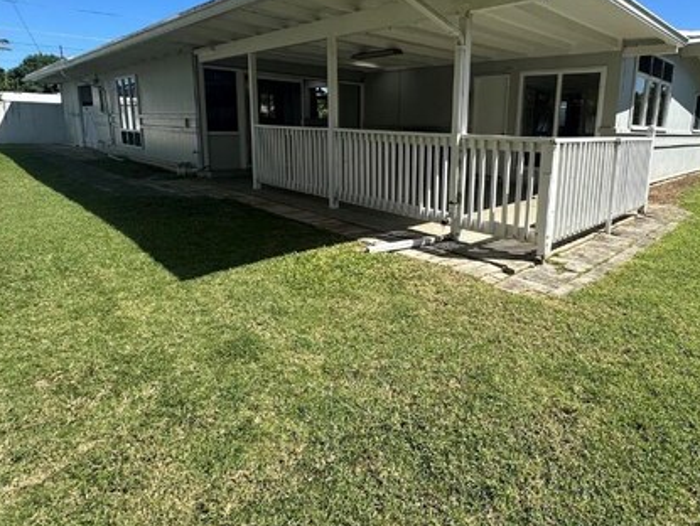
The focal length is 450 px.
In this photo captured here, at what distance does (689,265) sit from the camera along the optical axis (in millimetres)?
4063

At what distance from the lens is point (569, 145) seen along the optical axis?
13.2ft

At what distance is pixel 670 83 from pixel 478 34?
6163 millimetres

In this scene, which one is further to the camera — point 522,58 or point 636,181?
point 522,58

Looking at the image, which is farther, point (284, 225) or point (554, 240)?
point (284, 225)

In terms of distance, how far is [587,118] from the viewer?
7502 millimetres

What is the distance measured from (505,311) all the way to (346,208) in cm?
396

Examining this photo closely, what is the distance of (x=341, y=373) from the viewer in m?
2.60

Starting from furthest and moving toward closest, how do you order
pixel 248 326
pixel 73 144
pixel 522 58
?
pixel 73 144, pixel 522 58, pixel 248 326

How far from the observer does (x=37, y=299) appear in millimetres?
3794

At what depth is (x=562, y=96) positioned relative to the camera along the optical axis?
7834 millimetres

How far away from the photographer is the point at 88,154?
54.4ft

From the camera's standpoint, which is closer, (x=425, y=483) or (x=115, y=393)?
(x=425, y=483)

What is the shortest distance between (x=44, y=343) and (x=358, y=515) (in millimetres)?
2340

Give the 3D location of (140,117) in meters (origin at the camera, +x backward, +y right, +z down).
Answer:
(-12.44, -5.39, -3.97)

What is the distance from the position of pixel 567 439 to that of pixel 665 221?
560 centimetres

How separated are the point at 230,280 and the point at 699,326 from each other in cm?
363

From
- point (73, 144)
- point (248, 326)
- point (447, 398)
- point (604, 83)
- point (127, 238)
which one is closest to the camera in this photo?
point (447, 398)

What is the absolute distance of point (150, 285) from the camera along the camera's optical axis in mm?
3969

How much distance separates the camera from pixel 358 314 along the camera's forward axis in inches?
131

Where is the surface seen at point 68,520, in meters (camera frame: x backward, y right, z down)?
(-1.84, -0.93, 0.85)

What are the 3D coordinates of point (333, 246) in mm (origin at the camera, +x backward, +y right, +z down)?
(-4887, -137, -209)

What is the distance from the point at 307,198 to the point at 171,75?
204 inches
